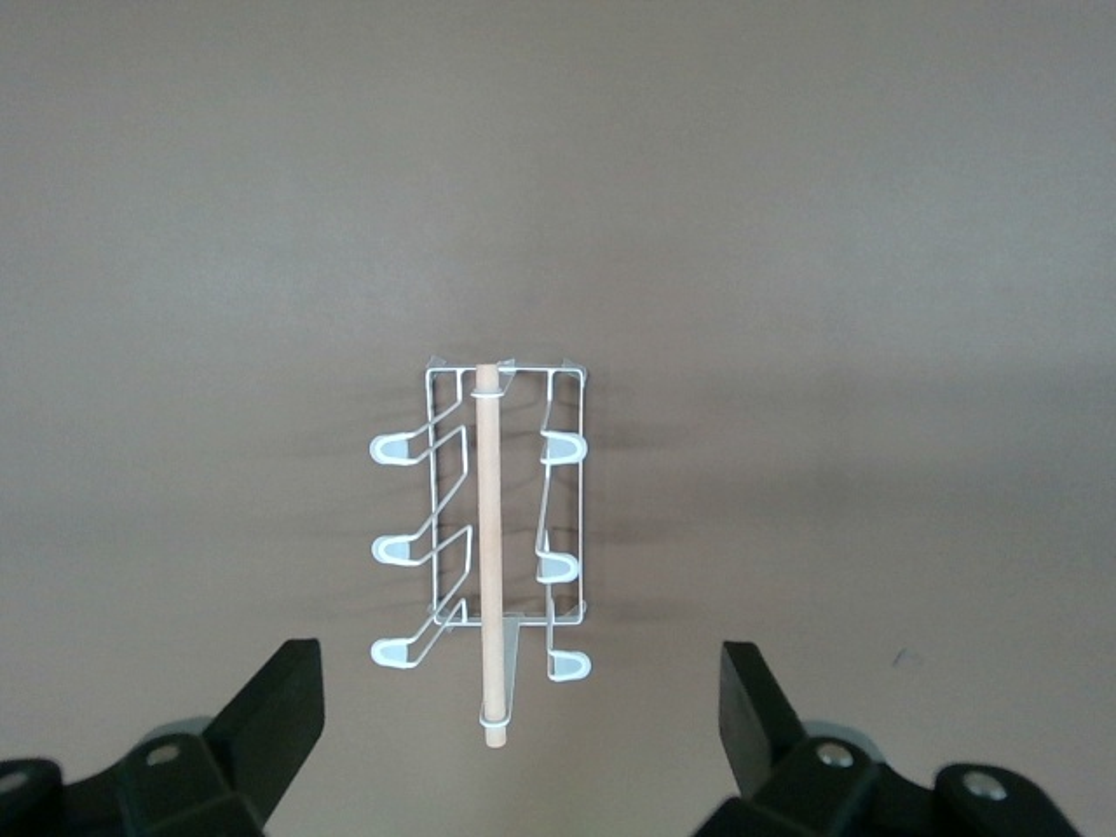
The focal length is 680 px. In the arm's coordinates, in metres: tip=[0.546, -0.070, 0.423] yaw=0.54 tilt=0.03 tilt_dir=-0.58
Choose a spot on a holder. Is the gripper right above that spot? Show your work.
Holder: at (492, 555)
Going straight down, the gripper lands at: (546, 442)
Error right in the picture ≈ -0.034 m
Error up in the picture ≈ -0.046 m
Picture right, in the arm's axes = (cos(yaw), sin(yaw)) = (cos(0.54), sin(0.54)) = (0.858, 0.514)
Picture up, in the arm's axes = (-sin(yaw), cos(yaw)) = (-0.514, 0.858)
Move = error right × picture right + error up × picture up = -0.034 × (0.858, 0.514) + (-0.046) × (-0.514, 0.858) = (-0.006, -0.057) m
New position = tip + move = (0.546, -0.070) + (-0.006, -0.057) = (0.540, -0.127) m
Length of the move = √((-0.006)² + (-0.057)²) = 0.057 m
Lined up (within 0.02 m)? 0.057 ≥ 0.02, so no
